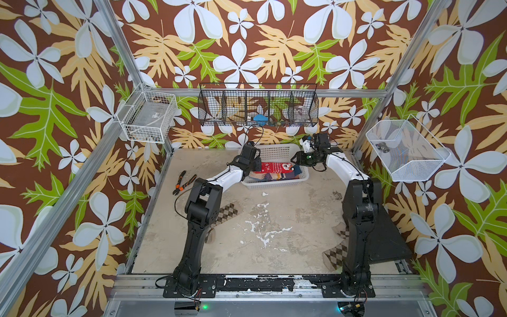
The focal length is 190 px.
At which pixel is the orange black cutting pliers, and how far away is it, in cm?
(193, 177), 107.4 cm
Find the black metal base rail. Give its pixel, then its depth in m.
(209, 287), 0.751 m
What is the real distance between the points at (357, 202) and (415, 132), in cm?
47.9
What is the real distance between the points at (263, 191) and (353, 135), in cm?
66.3
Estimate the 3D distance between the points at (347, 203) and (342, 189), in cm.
48.2
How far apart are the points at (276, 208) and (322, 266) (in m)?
0.318
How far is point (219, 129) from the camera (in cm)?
114.8
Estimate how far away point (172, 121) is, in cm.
109.6
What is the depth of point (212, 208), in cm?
58.6
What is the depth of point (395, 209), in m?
0.916
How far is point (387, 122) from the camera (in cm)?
96.2
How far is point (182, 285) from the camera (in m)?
0.655
